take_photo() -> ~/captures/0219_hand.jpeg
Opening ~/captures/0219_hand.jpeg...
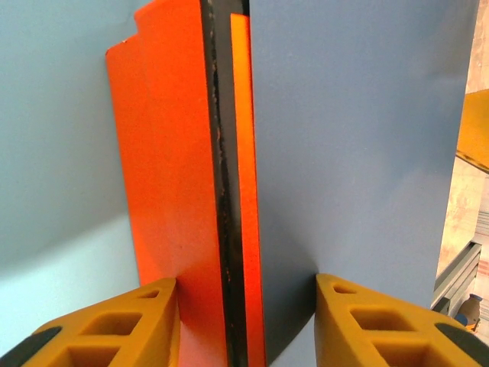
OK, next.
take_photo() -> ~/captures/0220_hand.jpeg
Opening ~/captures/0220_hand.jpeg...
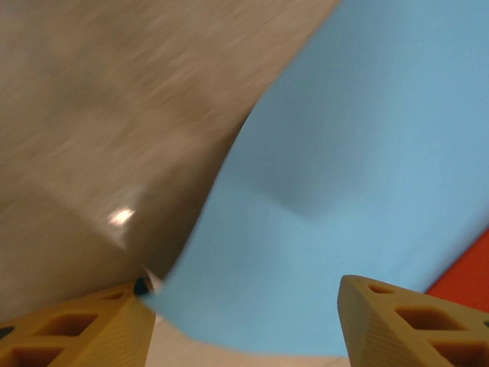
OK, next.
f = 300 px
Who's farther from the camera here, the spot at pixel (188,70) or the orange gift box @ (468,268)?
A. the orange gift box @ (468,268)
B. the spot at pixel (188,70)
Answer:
A
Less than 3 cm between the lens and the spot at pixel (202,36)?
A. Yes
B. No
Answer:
B
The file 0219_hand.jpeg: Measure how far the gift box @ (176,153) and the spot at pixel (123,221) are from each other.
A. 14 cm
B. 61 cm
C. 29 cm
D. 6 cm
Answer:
D
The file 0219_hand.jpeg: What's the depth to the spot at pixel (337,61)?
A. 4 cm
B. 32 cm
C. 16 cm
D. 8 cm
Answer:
D
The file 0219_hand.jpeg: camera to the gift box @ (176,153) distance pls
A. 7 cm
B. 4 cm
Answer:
A
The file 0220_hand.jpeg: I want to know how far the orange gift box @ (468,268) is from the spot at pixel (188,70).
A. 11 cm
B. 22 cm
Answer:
B
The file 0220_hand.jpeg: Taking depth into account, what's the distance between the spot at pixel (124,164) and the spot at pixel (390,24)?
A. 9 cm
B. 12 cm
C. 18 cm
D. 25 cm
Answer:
A
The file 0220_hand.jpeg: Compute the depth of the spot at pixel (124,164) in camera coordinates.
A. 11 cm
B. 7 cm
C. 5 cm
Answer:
B
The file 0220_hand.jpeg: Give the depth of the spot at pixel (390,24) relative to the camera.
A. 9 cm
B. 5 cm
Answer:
A
